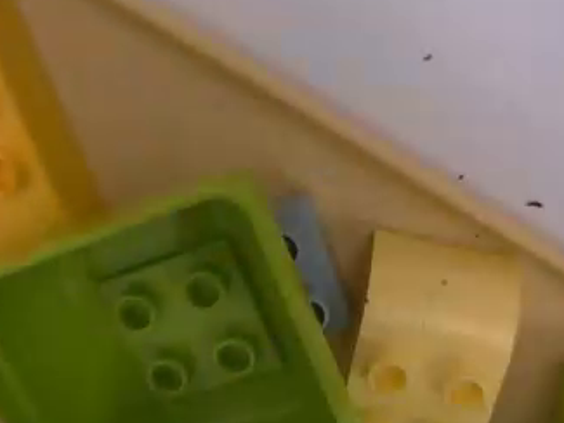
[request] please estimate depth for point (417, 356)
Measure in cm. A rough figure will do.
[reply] Estimated at 14 cm.
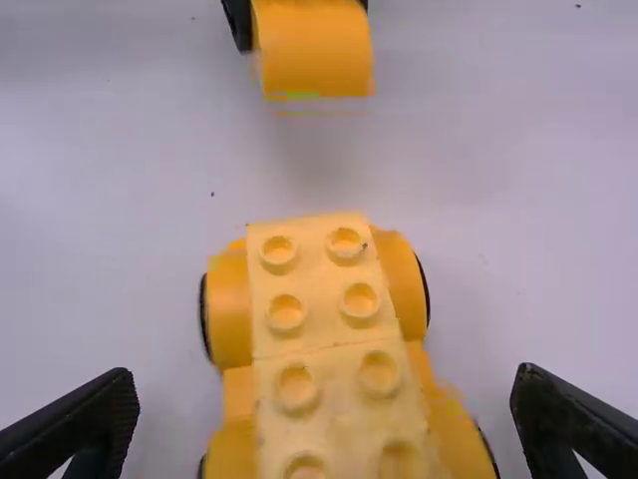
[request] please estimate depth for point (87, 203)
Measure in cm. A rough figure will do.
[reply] Estimated at 16 cm.
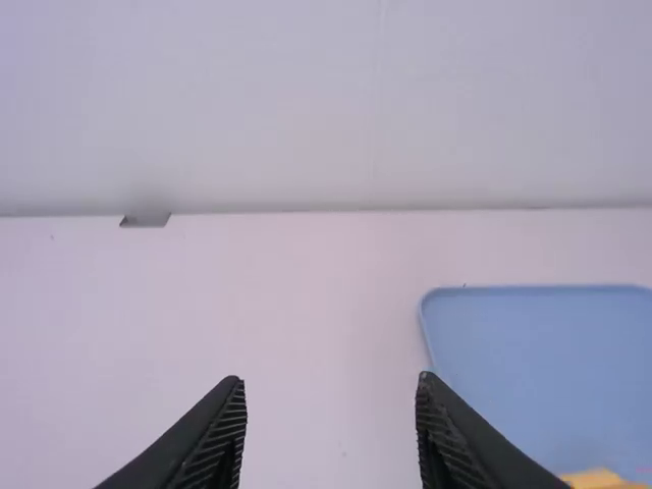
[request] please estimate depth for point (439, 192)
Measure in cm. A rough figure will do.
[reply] Estimated at 59 cm.
